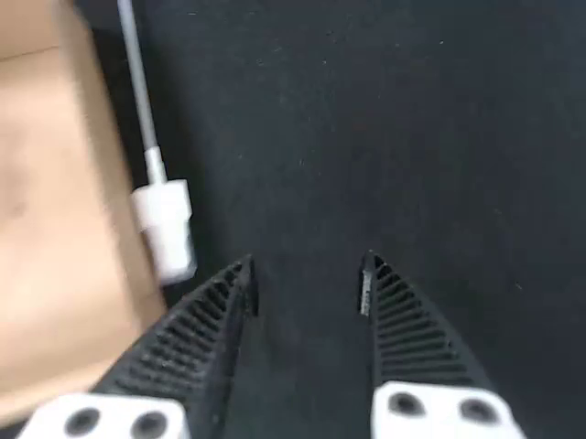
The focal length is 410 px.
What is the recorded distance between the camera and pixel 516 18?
0.727ft

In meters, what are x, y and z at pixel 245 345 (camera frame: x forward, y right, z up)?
(0.200, -0.020, -0.063)

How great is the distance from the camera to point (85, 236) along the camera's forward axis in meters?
0.191

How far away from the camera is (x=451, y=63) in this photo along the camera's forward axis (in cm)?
21.6

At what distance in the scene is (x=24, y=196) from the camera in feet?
0.623

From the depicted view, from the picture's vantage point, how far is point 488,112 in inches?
8.46

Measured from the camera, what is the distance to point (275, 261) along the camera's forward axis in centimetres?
20.2

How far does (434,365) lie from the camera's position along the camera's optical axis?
9.0 centimetres

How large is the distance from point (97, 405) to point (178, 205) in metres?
0.128

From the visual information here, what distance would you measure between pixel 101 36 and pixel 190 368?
177mm

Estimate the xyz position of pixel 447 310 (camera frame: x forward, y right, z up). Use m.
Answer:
(0.210, 0.080, -0.049)

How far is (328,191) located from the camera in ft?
0.674

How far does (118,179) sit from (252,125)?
6.7 cm

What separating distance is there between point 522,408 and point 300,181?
0.160 metres

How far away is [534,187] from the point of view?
21.5cm

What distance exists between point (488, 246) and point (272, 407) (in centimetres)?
13.3

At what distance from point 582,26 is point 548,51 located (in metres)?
0.028

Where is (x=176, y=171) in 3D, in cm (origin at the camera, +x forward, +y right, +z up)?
(20.0, -5.3, 2.0)
